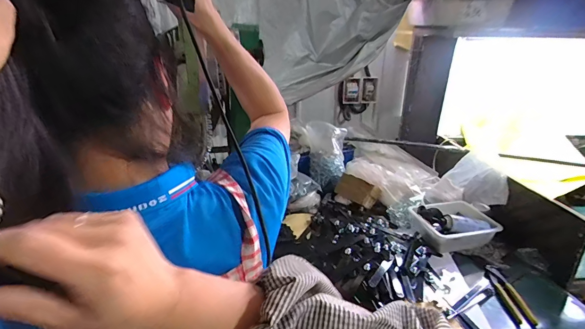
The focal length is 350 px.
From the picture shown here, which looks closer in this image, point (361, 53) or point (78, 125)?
point (78, 125)

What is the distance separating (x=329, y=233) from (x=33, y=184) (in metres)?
0.910

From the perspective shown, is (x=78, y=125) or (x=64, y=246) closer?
(x=64, y=246)

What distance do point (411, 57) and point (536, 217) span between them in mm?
938

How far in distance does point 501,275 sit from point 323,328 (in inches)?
36.63

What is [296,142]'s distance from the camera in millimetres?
1507

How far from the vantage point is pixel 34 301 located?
190 millimetres

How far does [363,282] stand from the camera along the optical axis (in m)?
0.889

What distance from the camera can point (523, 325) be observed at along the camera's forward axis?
84.1 cm

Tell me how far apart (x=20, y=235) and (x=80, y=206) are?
132 millimetres

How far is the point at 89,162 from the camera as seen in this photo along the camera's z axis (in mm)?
322

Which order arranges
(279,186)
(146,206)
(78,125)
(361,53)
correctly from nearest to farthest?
1. (78,125)
2. (146,206)
3. (279,186)
4. (361,53)

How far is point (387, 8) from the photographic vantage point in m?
1.400

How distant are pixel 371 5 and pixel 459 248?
3.281ft

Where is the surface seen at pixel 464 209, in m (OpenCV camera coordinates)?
(0.629, 0.163, 1.269)

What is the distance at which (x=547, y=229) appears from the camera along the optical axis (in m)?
1.106

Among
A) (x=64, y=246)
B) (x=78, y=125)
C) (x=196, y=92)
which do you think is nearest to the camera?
(x=64, y=246)

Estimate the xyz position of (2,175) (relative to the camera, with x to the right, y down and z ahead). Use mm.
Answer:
(-201, 7, 240)

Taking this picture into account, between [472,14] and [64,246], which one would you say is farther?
[472,14]

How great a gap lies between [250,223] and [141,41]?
0.227 meters

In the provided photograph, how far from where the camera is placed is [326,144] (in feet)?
4.683

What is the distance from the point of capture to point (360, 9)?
4.805ft

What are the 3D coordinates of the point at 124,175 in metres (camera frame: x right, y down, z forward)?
(-0.170, 0.011, 0.351)
